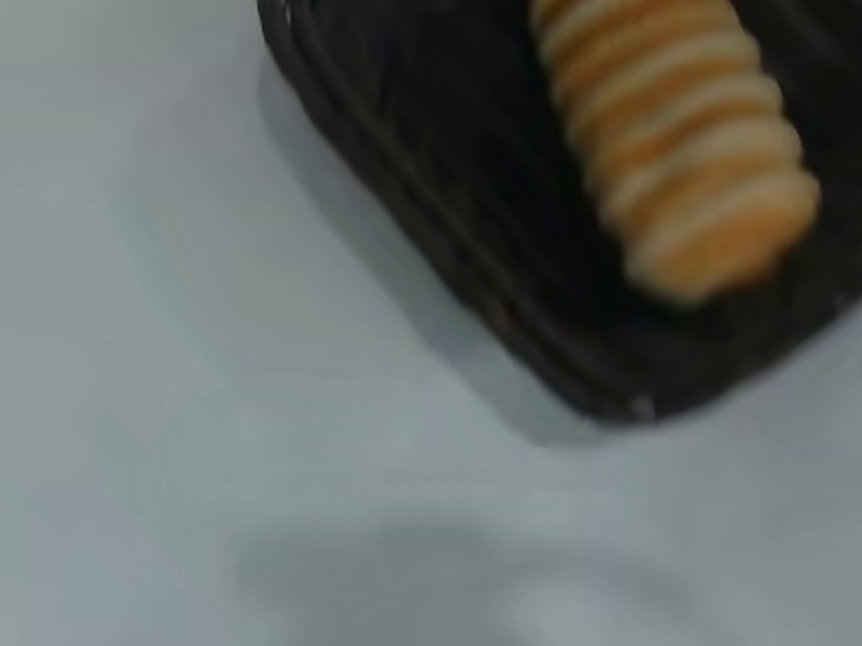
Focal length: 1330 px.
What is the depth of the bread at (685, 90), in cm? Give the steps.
Actual size ≈ 6.7 cm
Endpoints: (565, 139), (759, 60)
Size in the image = sqrt((759 - 565)^2 + (139 - 60)^2) = 209 px
Distance from the camera = focal length * actual size / size in the image = 1330 * 6.7 / 209 = 42.6 cm
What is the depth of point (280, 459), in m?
0.518
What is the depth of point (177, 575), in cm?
52.1
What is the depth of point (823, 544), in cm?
49.4
